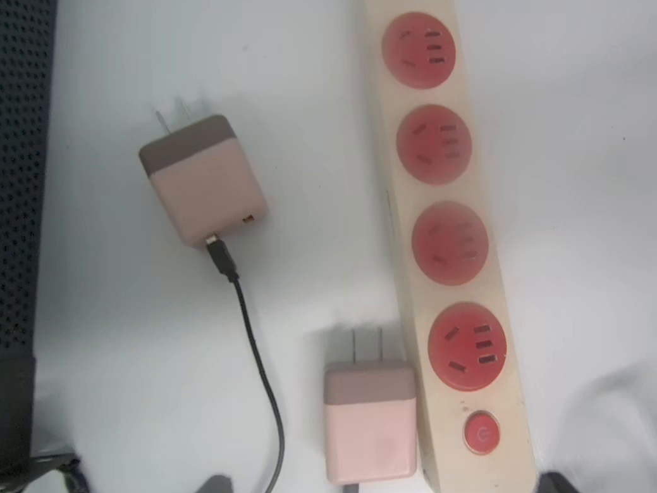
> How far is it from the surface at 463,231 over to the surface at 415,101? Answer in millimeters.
About 63 millimeters
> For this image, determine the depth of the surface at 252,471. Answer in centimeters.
About 20.6 centimeters
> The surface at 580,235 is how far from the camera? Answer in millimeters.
About 225 millimeters
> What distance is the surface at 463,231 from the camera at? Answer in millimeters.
About 193 millimeters
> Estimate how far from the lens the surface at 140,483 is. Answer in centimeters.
About 20.4 centimeters
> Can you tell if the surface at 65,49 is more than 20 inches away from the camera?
No
